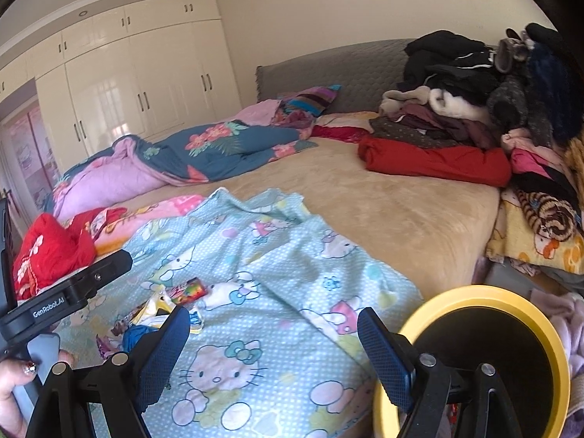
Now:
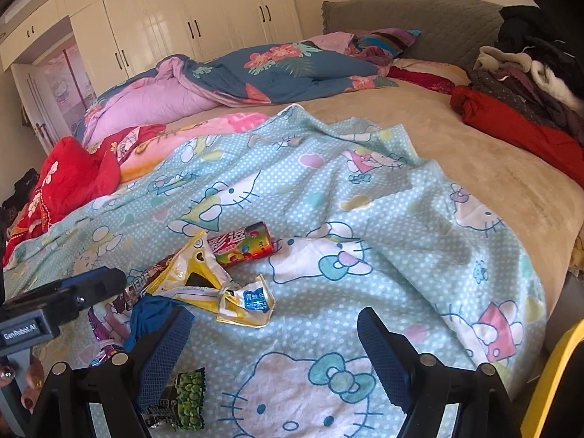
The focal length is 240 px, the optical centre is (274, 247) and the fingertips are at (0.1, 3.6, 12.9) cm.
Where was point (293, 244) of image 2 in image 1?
[214, 287]
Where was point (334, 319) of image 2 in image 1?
[237, 323]
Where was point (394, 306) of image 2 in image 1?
[274, 312]
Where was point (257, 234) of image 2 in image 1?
[194, 284]
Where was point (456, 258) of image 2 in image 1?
[311, 279]
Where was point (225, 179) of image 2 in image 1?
[174, 252]
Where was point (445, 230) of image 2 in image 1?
[307, 264]
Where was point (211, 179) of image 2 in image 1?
[165, 253]
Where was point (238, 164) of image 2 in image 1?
[182, 240]
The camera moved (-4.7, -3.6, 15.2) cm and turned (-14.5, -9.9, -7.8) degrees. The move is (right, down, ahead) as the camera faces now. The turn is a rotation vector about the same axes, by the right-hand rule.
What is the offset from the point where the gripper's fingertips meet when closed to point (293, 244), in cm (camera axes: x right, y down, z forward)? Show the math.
Same point in image 1: (214, 287)
Lens distortion: too large to triangulate
Depth by eye ≈ 20.9 cm
Right of the camera = (x - centre x) · depth / focal length = (293 - 274) · 20.9 / 240 = 1.7 cm
Down from the camera = (y - centre y) · depth / focal length = (244 - 247) · 20.9 / 240 = -0.3 cm
Offset = (right, down, depth) - fingertips = (1.7, -0.3, 20.9) - (0.1, 3.6, 12.9) = (1.6, -3.9, 8.0) cm
Is that point where the fingertips would close? no
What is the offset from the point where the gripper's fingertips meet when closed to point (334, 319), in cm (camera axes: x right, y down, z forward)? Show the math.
Same point in image 1: (237, 323)
Lens distortion: small
With the camera's turn undone = (237, 323) rotated by (14.5, 9.9, 7.8) degrees = (274, 257)
Disparity in y = 257 - 319 = -62 px
Pixels from centre = 257 - 247 = 10 px
Depth = (focal length · move down - pixels from centre · move ahead) / disparity = (240 · (-3.6) - 10 · 15.2) / (-62) = (-864 - 152) / (-62) = -1016 / (-62) = 16.4 cm
Right of the camera ≈ 4.4 cm
Down from the camera ≈ 5.2 cm
Offset = (right, down, depth) - fingertips = (4.4, 5.2, 16.4) - (0.1, 3.6, 12.9) = (4.3, 1.6, 3.5) cm
Is that point where the fingertips would close? no
